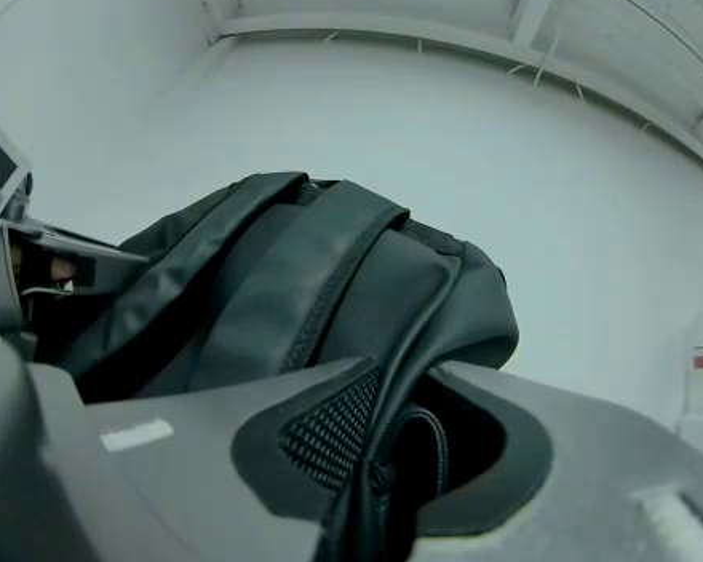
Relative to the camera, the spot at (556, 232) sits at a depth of 669 mm.
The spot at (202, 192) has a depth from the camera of 850 mm.
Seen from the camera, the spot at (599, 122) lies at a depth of 748 mm.
